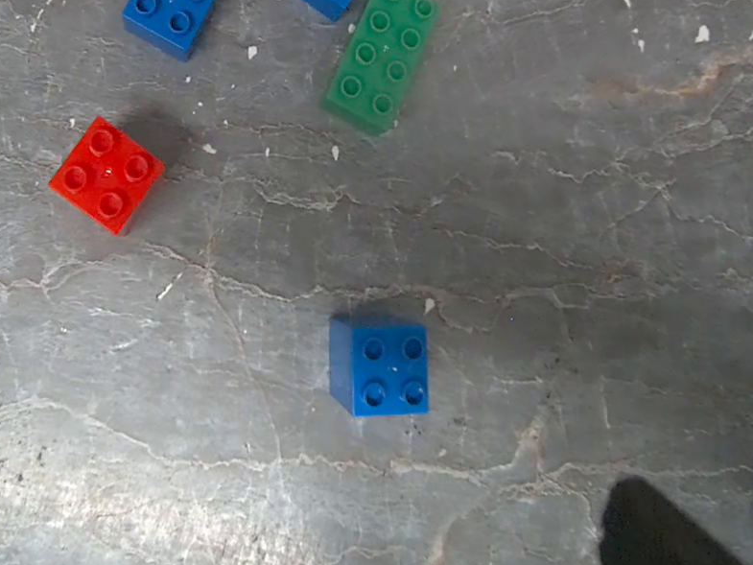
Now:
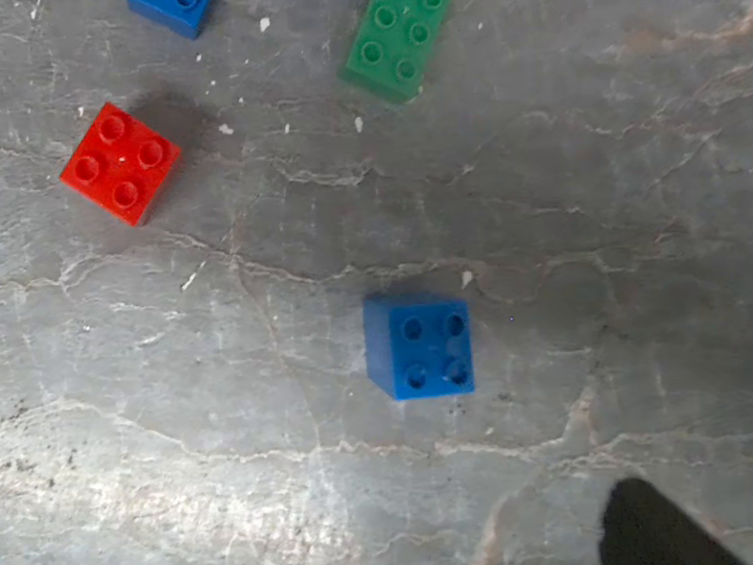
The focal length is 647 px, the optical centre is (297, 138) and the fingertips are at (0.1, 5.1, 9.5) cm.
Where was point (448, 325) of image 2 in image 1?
[407, 348]
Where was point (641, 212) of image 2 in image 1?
[596, 253]
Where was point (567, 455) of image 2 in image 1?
[515, 480]
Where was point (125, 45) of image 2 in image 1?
[118, 63]
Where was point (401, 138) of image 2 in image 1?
[375, 168]
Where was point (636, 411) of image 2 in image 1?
[582, 441]
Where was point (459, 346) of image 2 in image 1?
[417, 369]
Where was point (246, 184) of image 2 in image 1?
[224, 202]
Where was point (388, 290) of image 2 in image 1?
[354, 311]
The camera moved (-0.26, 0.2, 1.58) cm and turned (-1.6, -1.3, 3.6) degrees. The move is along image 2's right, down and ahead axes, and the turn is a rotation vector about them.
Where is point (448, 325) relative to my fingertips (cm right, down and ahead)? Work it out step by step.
Match in image 1: (407, 348)
Lens distortion: small, but non-square pixels can throw off triangulation
Estimated depth ≈ 24.3 cm
Right of the camera ≈ 5.7 cm
Down from the camera ≈ 6.6 cm
Offset = (right, down, depth) - fingertips = (5.7, 6.6, 24.3) - (0.1, 5.1, 9.5) = (5.6, 1.5, 14.8) cm
Between the fingers? no
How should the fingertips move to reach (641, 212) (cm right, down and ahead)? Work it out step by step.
Match in image 1: (596, 253)
Lens distortion: small
With the camera's turn undone = (596, 253) rotated by (1.6, 1.3, -3.6) degrees = (619, 216)
Parallax in x = 619 - 641 = -22 px
Pixels from centre = 619 - 297 = 322 px
Depth = (focal length * move right - pixels from centre * move ahead) / parallax = (647 * (-0.26) - 322 * 1.58) / (-22) = (-168.22 - 508.76) / (-22) = -676.98 / (-22) = 30.8 cm
Right of the camera ≈ 16.5 cm
Down from the camera ≈ 3.3 cm
Offset = (right, down, depth) - fingertips = (16.5, 3.3, 30.8) - (0.1, 5.1, 9.5) = (16.4, -1.8, 21.3) cm
Between the fingers? no
